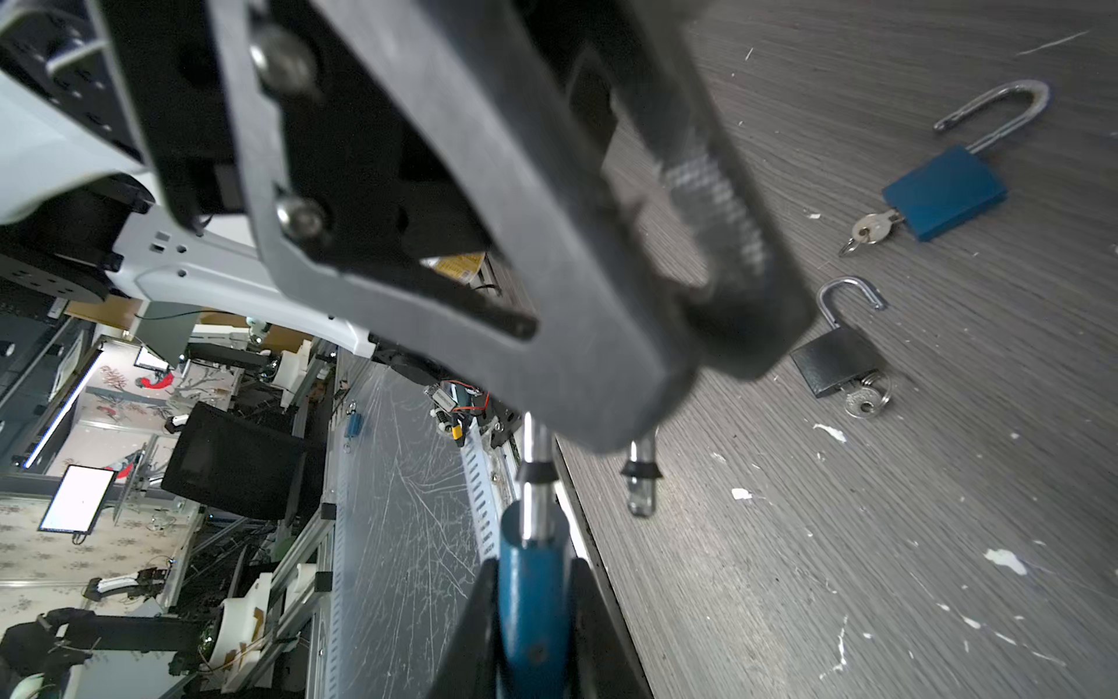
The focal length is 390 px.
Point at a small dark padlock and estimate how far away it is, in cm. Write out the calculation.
Position in the image: (840, 357)
Edges: (818, 290), (862, 377)
Span in the image = √((862 − 818)² + (377 − 290)²) = 97 px
Real span ≈ 5.6 cm
Depth = focal length × real span / span in the image = 390 × 5.6 / 97 = 22.5 cm
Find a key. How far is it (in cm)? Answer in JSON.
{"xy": [871, 229], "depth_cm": 22.9}
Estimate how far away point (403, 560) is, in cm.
50.1
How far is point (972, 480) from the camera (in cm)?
17.7
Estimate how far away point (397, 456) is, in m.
0.605
